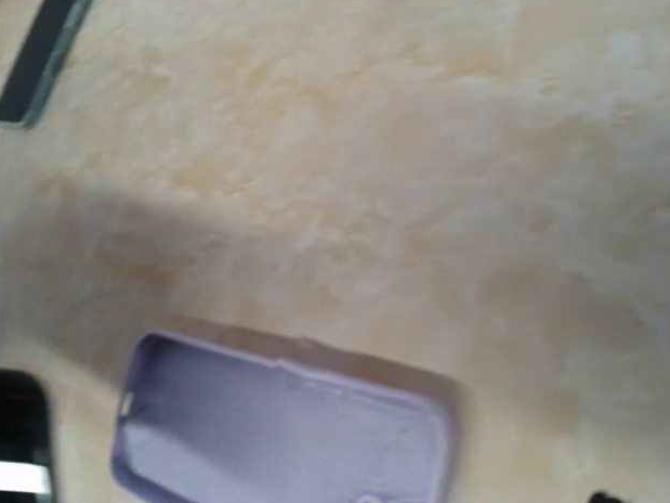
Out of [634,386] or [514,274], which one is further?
[514,274]

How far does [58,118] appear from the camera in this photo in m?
0.359

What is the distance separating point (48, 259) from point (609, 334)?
30.9cm

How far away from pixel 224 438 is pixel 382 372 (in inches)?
2.99

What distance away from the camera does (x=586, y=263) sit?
0.555ft

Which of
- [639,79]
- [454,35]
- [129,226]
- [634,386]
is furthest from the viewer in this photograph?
[129,226]

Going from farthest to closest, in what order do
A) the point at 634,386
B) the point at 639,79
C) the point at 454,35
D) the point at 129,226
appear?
the point at 129,226, the point at 454,35, the point at 639,79, the point at 634,386

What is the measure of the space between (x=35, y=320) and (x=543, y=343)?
288 millimetres

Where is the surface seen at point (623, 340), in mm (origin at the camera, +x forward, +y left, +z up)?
(157, -89, -27)

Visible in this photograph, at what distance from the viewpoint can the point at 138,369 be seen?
0.245 m

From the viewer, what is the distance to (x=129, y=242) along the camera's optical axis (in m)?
0.282

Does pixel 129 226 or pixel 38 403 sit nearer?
pixel 38 403

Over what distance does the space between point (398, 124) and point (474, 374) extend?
4.03 inches

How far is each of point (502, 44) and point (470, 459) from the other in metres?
0.154

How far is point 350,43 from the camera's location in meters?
0.243

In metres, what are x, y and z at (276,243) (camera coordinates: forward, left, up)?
(0.233, 0.025, 0.003)

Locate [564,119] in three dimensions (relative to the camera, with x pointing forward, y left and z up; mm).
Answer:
(185, -81, 47)

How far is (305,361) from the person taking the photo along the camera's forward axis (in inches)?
8.31

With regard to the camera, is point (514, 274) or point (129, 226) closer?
point (514, 274)

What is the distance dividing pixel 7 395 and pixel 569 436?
0.576 feet

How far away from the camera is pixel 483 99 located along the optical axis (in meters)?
0.202

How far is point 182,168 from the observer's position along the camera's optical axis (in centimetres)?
27.6

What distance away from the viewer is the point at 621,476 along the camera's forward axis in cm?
14.7
